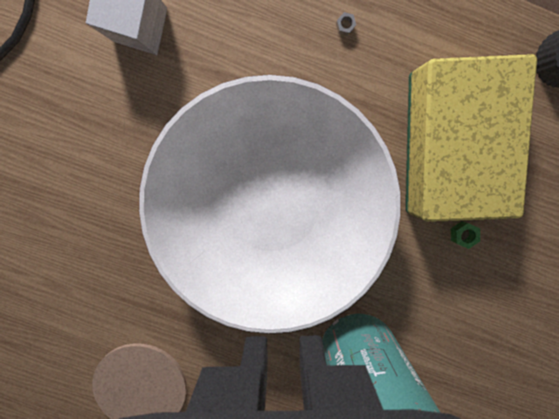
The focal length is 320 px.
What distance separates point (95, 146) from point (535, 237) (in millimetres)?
380

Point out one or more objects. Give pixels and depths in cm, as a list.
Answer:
- nut (471, 237): 27.1 cm
- block (129, 22): 21.7 cm
- coaster (138, 381): 29.8 cm
- bowl (270, 203): 26.9 cm
- can (379, 359): 22.0 cm
- sponge (469, 137): 22.5 cm

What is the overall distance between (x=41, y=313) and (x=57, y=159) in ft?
0.466

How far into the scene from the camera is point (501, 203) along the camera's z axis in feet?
0.764

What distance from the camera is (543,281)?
0.282 meters

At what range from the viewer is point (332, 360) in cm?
24.7

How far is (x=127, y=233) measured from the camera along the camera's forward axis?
0.278 m

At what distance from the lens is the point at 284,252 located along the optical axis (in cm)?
27.5

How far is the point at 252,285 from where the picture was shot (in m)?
0.269

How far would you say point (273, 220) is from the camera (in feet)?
0.889

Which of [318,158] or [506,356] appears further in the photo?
[506,356]

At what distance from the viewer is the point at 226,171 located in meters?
0.264

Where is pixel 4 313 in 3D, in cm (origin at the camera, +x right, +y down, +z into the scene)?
(-25.0, 9.5, 29.2)

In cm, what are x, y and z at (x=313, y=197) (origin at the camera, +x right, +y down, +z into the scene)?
(2.8, -1.0, 26.7)

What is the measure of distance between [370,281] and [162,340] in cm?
19.6

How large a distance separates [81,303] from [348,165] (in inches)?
10.39

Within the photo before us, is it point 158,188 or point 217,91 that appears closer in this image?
point 217,91

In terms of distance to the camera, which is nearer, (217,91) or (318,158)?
(217,91)
